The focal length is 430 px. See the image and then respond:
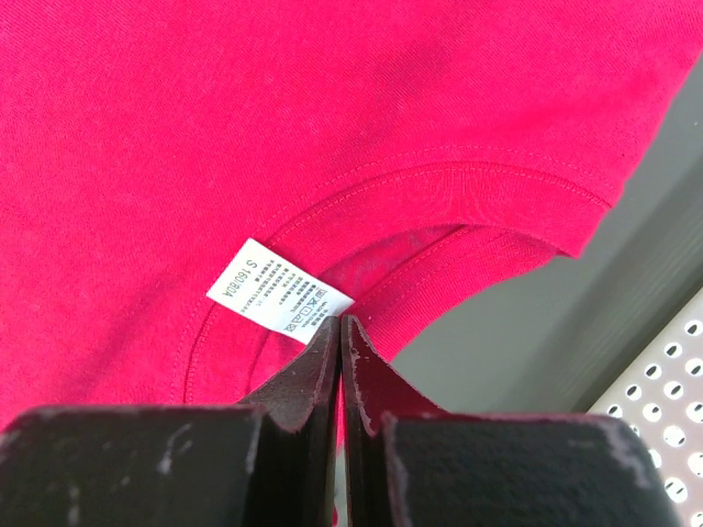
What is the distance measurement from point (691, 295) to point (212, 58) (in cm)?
20.1

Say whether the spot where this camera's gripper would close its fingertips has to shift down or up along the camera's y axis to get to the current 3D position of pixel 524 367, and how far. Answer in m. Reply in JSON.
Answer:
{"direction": "down", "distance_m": 0.021}

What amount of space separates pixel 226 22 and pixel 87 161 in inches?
2.07

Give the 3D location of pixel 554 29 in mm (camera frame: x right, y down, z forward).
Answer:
(58, -69, 123)

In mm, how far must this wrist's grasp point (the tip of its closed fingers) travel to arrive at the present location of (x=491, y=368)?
68

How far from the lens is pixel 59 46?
103 mm

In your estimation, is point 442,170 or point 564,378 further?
point 564,378

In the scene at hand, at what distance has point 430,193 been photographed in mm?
134

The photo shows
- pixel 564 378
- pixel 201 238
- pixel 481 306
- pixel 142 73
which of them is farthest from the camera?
pixel 564 378

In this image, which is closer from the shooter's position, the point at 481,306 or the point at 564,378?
the point at 481,306

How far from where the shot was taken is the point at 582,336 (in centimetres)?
17.6

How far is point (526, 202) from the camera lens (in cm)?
13.7

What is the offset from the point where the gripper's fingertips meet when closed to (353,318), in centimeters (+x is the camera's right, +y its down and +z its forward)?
(0.4, -0.4, -1.1)

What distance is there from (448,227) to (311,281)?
4.9cm

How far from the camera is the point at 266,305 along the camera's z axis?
140 mm

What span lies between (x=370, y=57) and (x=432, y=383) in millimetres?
120

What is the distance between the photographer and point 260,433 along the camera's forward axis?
32mm

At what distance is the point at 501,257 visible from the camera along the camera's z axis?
0.492 ft

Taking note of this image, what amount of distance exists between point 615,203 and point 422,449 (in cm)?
15.5

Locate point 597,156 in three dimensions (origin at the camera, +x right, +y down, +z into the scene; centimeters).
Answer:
(7.8, -3.5, 13.5)

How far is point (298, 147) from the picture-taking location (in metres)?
0.12

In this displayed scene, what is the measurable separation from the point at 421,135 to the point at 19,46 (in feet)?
0.34

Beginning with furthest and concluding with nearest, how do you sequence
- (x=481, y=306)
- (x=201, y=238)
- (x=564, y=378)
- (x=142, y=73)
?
1. (x=564, y=378)
2. (x=481, y=306)
3. (x=201, y=238)
4. (x=142, y=73)

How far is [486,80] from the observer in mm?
126

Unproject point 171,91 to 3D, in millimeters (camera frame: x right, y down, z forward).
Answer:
(-47, -46, 111)

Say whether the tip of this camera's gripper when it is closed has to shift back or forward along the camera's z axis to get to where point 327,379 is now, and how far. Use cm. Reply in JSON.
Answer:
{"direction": "back", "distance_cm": 5.9}
